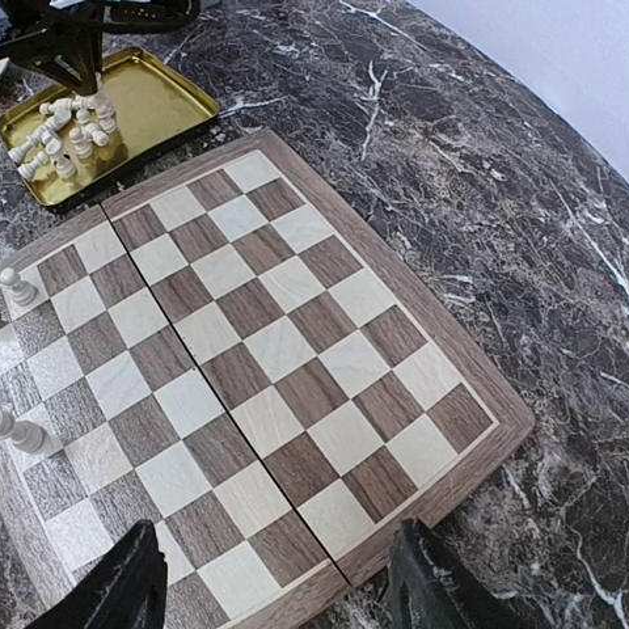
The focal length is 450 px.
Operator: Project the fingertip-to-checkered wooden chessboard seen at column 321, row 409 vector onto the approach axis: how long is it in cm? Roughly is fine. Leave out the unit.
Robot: 13
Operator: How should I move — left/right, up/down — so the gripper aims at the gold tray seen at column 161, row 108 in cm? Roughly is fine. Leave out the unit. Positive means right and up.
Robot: (-11, 10)
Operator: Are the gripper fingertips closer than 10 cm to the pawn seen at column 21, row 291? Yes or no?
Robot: No.
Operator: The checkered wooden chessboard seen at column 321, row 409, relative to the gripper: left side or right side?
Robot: right
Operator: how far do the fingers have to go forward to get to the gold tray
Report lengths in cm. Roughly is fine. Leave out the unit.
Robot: 36
